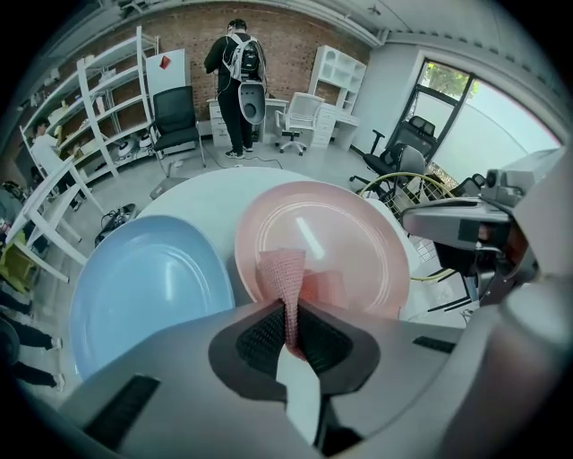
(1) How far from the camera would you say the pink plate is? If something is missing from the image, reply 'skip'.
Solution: 9.0 inches
